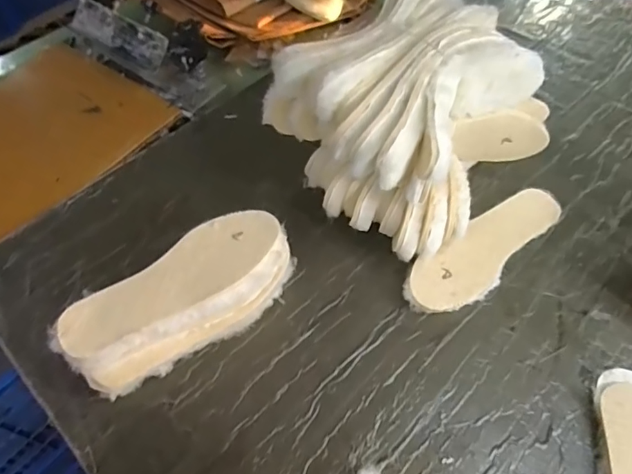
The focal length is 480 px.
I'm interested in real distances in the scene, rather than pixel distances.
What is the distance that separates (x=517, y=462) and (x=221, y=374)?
335 mm

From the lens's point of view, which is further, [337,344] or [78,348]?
[337,344]

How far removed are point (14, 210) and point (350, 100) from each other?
0.867m

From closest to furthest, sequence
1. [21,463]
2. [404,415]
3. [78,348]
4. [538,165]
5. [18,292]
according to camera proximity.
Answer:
1. [78,348]
2. [404,415]
3. [18,292]
4. [538,165]
5. [21,463]

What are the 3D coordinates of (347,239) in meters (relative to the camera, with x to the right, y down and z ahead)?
(0.043, 0.003, 0.651)

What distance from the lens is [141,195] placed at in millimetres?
699

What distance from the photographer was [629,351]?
56.6 centimetres

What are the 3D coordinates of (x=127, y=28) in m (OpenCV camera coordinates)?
(-0.325, -0.359, 0.821)

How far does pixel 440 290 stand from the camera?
1.942 ft

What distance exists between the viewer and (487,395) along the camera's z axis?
21.37 inches

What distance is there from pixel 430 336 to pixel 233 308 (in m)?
0.241

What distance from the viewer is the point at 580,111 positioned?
2.556 ft

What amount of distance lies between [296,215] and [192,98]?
1.045 ft

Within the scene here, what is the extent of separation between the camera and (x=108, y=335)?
48.3cm

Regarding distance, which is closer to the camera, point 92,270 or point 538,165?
point 92,270

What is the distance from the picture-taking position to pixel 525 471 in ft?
1.626

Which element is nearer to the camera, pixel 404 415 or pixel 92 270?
pixel 404 415

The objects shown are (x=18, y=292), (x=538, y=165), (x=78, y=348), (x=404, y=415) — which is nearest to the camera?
(x=78, y=348)

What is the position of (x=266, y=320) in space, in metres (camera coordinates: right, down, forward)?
(-0.061, 0.103, 0.591)

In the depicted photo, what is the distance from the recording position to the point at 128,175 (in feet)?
2.354

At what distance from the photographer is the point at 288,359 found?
56.3 cm

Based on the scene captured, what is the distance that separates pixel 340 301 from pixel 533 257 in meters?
0.266

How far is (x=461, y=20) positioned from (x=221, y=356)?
46.9 centimetres
